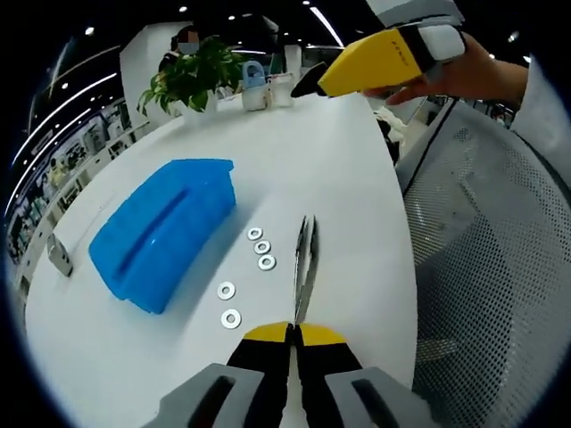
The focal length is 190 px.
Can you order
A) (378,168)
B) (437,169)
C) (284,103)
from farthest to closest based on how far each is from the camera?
(284,103) > (378,168) > (437,169)

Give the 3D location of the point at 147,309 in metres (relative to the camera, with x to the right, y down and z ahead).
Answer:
(-0.123, 0.066, 0.109)

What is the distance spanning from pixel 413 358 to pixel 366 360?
3.8 centimetres

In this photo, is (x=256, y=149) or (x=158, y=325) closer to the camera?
(x=158, y=325)

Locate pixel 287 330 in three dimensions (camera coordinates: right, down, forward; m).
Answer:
(-0.005, 0.057, 0.096)

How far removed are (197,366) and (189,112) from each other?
705 mm

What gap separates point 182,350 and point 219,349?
0.113ft

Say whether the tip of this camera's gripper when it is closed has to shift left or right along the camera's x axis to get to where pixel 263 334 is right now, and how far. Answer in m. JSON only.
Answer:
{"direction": "left", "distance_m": 0.020}

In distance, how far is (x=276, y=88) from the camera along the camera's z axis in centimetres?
50.9

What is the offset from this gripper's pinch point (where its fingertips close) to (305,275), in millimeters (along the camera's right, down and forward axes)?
(4, -22, 34)

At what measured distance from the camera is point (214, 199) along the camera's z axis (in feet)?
0.56

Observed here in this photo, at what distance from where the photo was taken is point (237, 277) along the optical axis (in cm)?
15.0

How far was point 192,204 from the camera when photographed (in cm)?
14.2

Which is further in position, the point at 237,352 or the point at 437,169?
the point at 437,169

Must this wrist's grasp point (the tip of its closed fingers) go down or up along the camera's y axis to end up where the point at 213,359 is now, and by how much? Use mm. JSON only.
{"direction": "down", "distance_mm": 35}

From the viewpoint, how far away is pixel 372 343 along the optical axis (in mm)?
108

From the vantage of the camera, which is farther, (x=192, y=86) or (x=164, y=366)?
(x=192, y=86)

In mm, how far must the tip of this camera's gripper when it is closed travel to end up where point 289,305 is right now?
20

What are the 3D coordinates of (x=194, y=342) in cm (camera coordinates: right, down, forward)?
(-7.8, 8.7, 11.1)

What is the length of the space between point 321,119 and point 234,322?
513 mm

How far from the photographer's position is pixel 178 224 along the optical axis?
0.434 feet

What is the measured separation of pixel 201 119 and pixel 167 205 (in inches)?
19.33

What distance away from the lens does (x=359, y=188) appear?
0.735ft

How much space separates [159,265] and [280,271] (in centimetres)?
10.1

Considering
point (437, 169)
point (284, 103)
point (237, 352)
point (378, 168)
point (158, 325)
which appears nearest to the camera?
point (237, 352)

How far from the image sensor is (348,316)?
0.12 metres

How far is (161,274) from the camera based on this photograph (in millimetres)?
122
